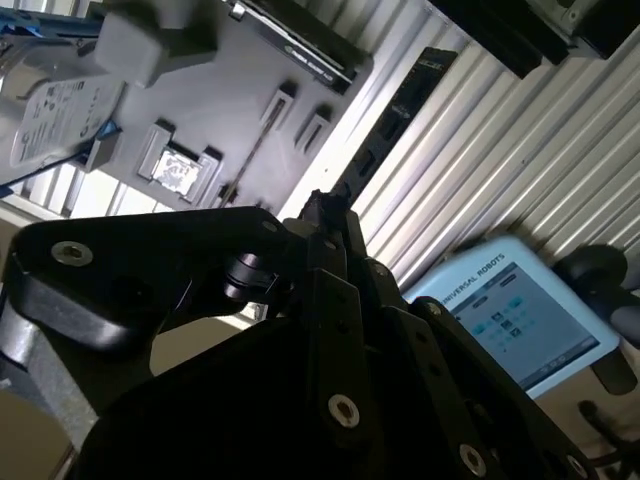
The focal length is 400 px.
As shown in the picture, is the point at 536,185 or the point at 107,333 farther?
the point at 536,185

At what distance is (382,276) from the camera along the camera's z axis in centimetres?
12.2

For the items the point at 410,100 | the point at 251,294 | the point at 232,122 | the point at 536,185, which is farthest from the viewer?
the point at 536,185

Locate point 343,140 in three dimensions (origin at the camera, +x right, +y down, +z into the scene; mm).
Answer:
(22, -90, 362)

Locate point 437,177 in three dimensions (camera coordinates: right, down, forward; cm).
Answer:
(11.4, -5.9, 38.0)

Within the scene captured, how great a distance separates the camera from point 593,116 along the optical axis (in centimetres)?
35.3

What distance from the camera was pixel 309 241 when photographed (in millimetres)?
122

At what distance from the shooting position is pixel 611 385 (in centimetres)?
75.7

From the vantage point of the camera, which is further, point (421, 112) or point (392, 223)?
point (392, 223)

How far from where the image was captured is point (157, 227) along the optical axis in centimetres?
8.8

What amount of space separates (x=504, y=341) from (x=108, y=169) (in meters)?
0.45

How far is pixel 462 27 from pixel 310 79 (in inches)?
6.09

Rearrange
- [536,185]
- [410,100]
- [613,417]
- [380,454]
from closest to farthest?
1. [380,454]
2. [410,100]
3. [536,185]
4. [613,417]

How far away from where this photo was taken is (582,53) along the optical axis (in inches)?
7.18

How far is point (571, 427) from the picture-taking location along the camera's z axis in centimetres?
175.7

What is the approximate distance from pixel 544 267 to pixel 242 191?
1.008 ft

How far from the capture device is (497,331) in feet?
1.42

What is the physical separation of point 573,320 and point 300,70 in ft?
1.25

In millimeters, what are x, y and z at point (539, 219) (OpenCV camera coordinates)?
(224, -20, 400)

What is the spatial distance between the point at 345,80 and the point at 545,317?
0.33m

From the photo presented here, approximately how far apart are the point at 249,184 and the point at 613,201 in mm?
362

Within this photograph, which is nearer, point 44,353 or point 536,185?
point 44,353

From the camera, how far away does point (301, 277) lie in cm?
10.5
